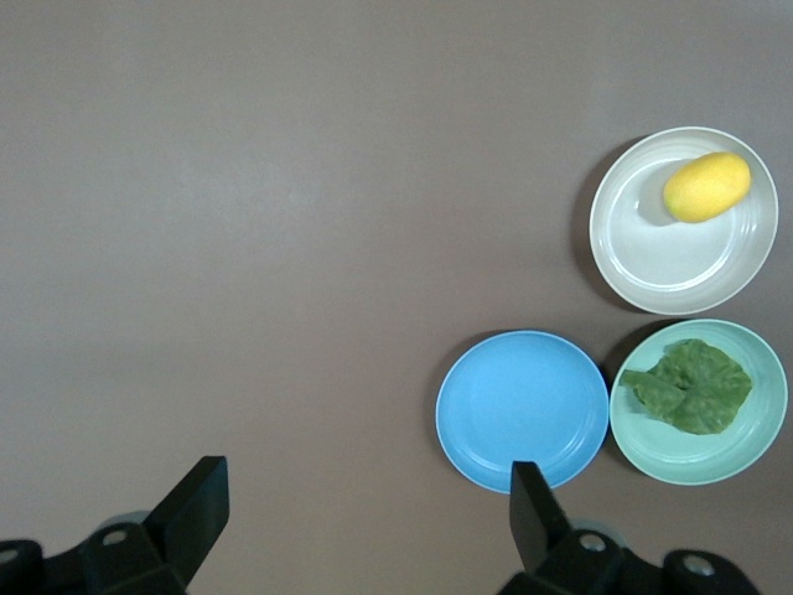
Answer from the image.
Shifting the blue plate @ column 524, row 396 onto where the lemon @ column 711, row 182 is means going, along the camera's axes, 0.155 m to the right, 0.225 m up and 0.103 m back.
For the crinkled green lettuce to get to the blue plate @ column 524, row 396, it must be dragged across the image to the left.
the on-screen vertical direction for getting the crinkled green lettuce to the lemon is up
